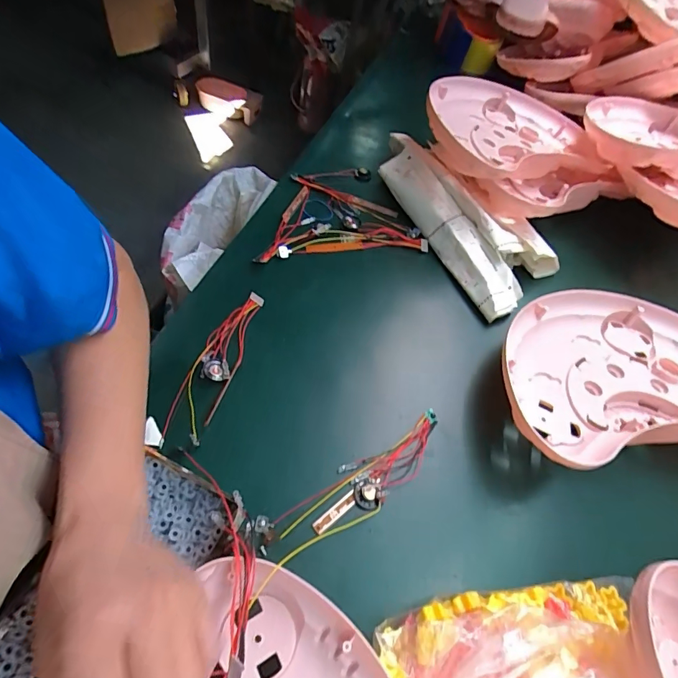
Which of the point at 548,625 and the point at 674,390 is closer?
the point at 548,625

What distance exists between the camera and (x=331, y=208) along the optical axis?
64.0cm

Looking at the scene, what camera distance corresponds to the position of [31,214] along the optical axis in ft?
0.762

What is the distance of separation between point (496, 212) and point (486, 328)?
0.620 ft

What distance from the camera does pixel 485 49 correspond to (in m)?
0.879

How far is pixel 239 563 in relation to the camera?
1.024ft

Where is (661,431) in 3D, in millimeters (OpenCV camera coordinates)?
(327, 94, 436)

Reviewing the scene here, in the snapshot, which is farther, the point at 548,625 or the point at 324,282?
the point at 324,282

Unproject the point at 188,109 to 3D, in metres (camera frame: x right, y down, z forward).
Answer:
(-0.682, -1.040, 1.943)

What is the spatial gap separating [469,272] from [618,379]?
0.217 m

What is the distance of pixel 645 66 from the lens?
72.3cm

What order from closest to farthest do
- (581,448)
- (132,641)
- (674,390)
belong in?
(132,641) < (581,448) < (674,390)

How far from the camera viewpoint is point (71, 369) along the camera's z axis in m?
0.314

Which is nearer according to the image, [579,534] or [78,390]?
[78,390]

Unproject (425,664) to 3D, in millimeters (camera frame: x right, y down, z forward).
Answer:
(64, 240, 318)

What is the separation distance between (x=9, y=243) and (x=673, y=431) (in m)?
0.571

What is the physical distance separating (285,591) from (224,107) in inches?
83.42

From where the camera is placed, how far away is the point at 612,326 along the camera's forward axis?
1.875 feet

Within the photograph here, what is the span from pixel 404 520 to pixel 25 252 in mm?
505

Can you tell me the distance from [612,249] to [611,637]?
683 mm

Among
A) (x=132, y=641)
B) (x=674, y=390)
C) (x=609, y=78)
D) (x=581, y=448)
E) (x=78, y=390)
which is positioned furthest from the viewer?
(x=609, y=78)

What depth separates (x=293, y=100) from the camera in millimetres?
1948

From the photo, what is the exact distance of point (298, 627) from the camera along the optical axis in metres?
0.316
